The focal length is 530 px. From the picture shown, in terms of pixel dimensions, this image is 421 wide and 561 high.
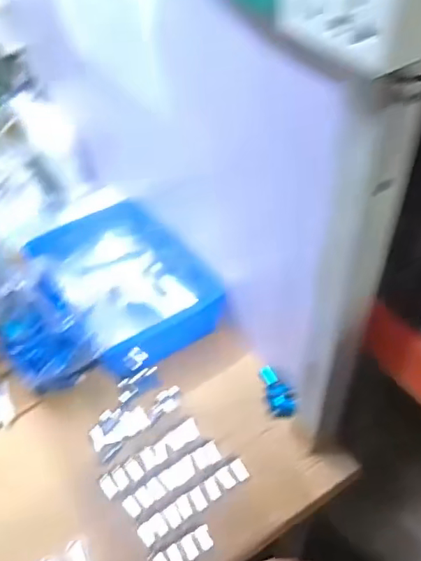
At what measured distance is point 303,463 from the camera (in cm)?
70.3

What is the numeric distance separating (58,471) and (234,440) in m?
0.246

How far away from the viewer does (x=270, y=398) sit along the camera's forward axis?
30.22 inches

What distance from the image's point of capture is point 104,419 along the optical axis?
0.756 meters

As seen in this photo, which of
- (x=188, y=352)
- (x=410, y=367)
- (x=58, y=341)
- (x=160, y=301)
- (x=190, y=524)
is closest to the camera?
(x=410, y=367)

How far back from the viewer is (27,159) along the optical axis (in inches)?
44.85

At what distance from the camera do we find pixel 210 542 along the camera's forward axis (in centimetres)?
62.2

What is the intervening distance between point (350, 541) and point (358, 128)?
34.46 inches

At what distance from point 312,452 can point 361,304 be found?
0.872ft

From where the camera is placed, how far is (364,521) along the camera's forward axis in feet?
3.300

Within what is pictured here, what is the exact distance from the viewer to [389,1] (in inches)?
11.26

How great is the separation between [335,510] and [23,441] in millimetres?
617

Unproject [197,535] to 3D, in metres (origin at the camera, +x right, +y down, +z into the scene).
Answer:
(-0.015, 0.316, 0.627)

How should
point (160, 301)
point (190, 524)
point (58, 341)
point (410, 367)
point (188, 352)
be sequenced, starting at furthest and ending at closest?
point (188, 352) → point (160, 301) → point (58, 341) → point (190, 524) → point (410, 367)

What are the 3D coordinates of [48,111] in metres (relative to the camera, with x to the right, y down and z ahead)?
(-0.327, -0.335, 1.141)

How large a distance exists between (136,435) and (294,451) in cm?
22.4

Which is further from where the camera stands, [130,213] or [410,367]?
[130,213]

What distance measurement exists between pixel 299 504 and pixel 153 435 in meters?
0.220

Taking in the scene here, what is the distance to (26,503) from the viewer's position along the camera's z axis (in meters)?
0.682

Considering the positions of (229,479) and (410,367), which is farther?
(229,479)

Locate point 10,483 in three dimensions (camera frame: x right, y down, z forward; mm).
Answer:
(-271, 278, 703)

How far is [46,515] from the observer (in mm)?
668
